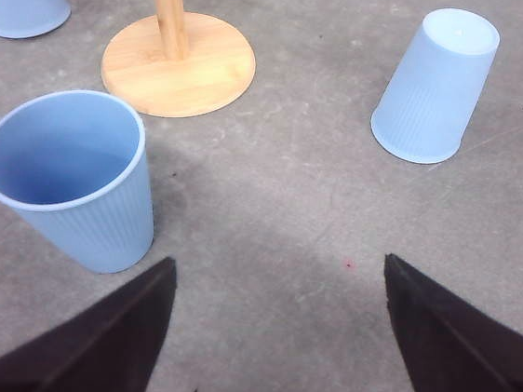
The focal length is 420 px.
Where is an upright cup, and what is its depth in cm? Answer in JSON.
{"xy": [73, 181], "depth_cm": 28.8}
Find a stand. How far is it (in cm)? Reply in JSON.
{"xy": [178, 63], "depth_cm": 41.2}
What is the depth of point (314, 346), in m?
0.275
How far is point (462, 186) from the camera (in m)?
0.362
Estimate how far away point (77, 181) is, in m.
0.291
